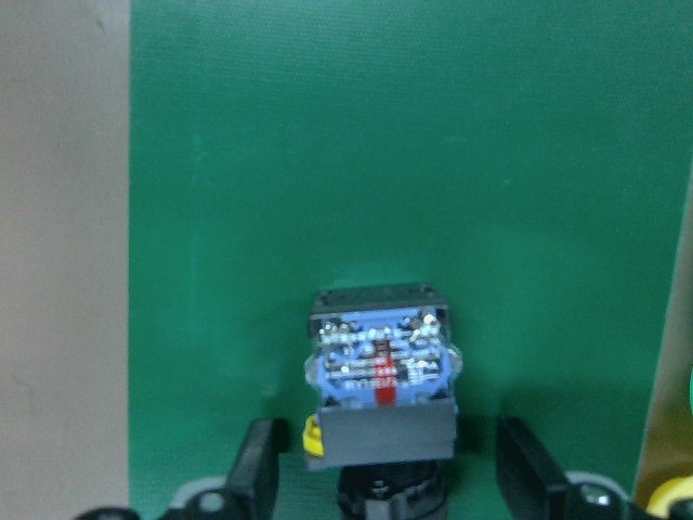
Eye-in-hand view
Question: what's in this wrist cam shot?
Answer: A small grey and blue device with a clear front and a yellow bit on its side sits between two black gripper fingers, over a green surface.

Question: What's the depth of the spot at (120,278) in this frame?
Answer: 21.4 centimetres.

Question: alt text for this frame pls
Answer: Gripper's view of a small boxy electrical-looking part above a green mat.

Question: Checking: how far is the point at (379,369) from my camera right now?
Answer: 12.2 centimetres.

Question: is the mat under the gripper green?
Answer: Yes, the mat is green.

